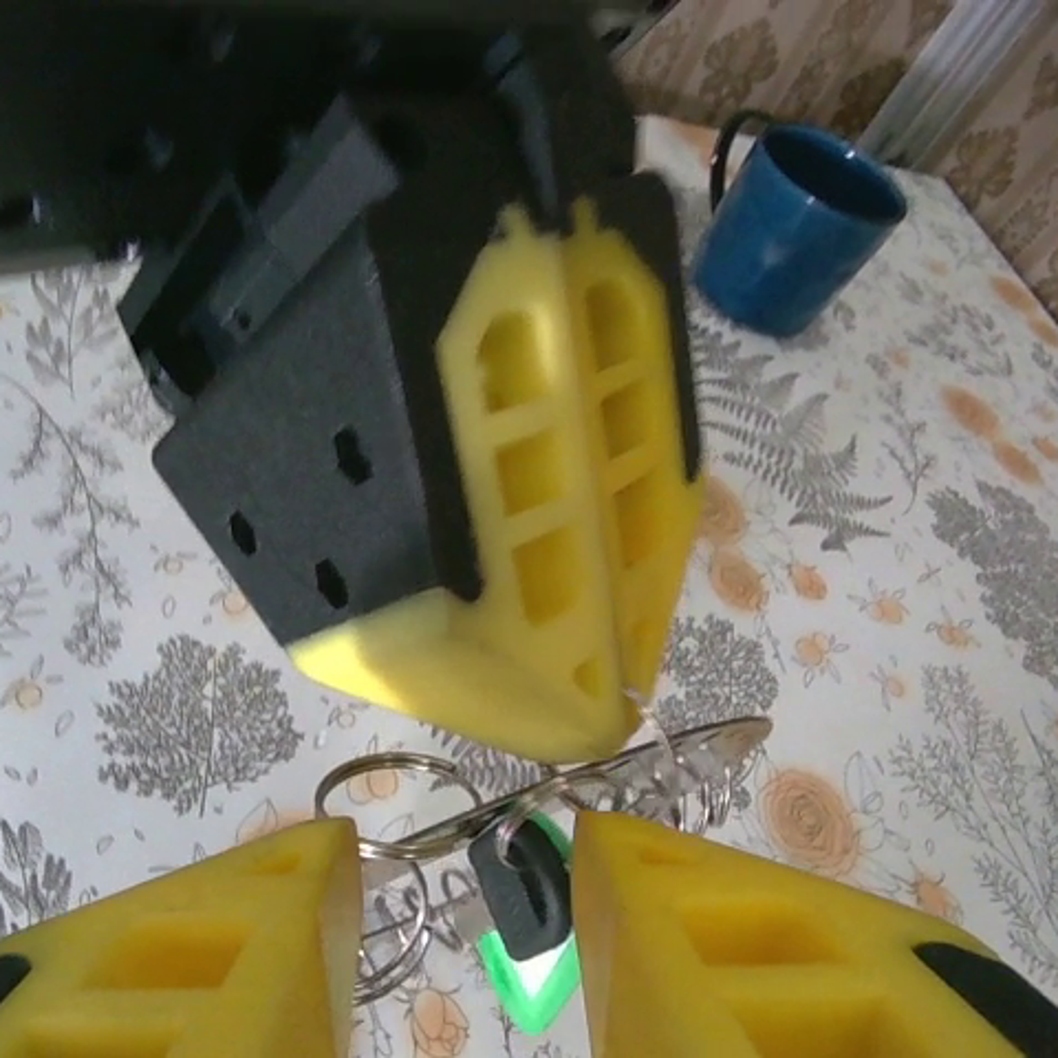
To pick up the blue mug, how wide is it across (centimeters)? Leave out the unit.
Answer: 11.5
